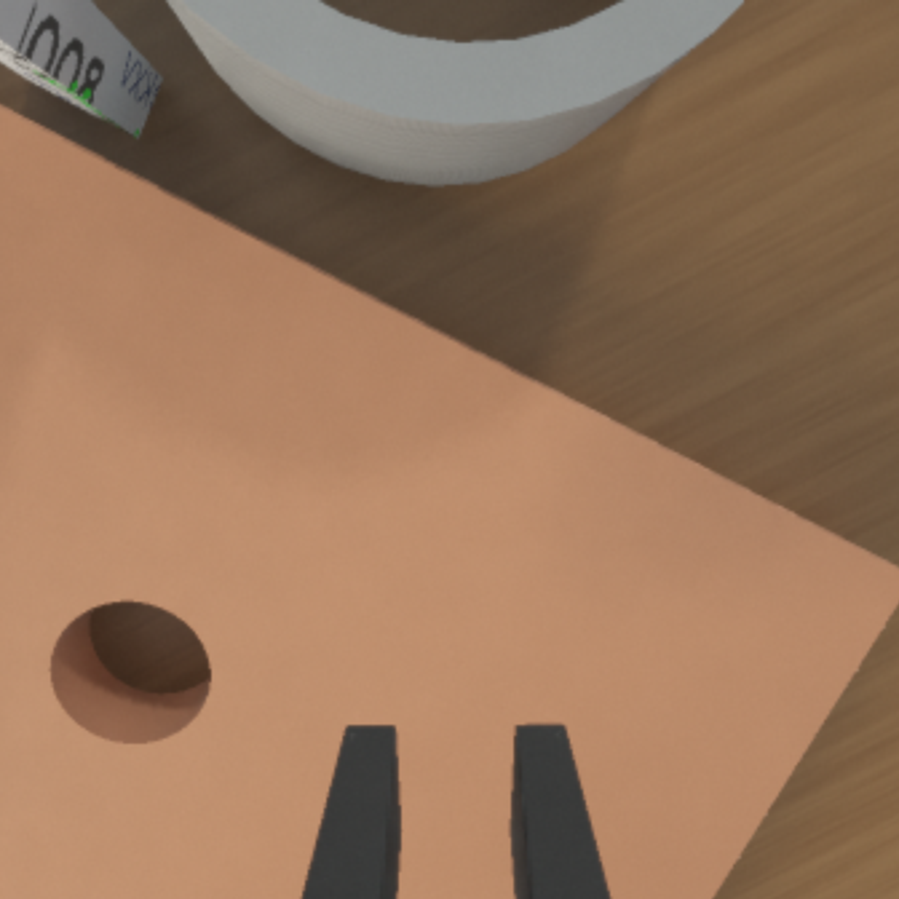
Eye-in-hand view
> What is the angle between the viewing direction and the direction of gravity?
Approximately 11 degrees
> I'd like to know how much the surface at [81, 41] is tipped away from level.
Approximately 90 degrees
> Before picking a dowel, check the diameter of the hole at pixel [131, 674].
Approximately 2.6 centimetres
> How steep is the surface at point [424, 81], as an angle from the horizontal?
Approximately 0 degrees
